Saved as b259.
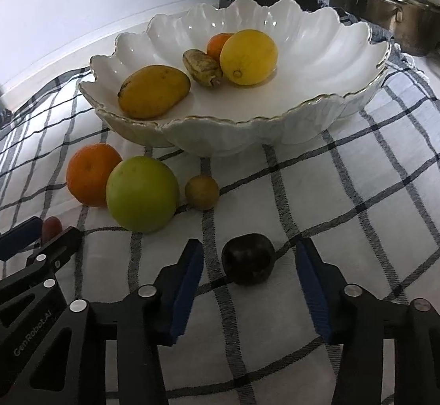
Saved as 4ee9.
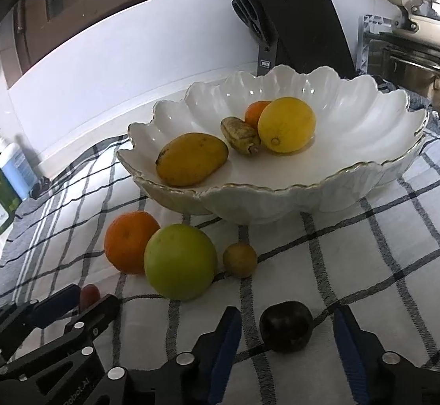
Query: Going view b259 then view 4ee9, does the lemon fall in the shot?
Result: Yes
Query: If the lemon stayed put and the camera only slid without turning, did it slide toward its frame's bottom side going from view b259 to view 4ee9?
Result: No
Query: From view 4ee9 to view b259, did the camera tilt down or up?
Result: Down
